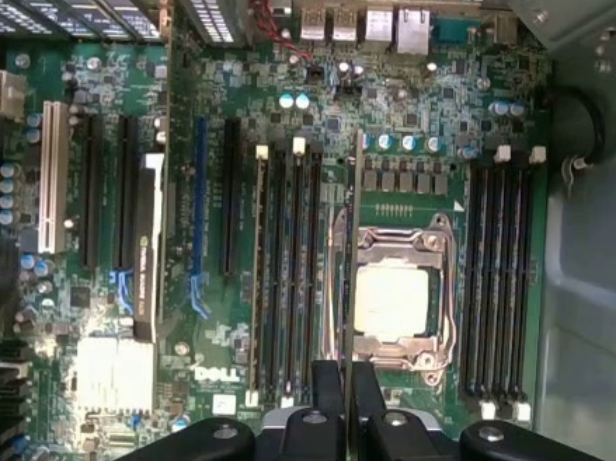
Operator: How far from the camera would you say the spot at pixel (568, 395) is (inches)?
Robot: about 11.8in
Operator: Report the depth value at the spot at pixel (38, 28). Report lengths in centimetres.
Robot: about 29.5cm
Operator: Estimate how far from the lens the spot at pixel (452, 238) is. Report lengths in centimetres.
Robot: about 32.6cm
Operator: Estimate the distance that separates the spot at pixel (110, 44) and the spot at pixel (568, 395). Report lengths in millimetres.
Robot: about 326mm
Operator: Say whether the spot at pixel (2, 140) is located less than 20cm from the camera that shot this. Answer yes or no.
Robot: no
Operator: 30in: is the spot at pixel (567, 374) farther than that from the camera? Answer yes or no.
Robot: no
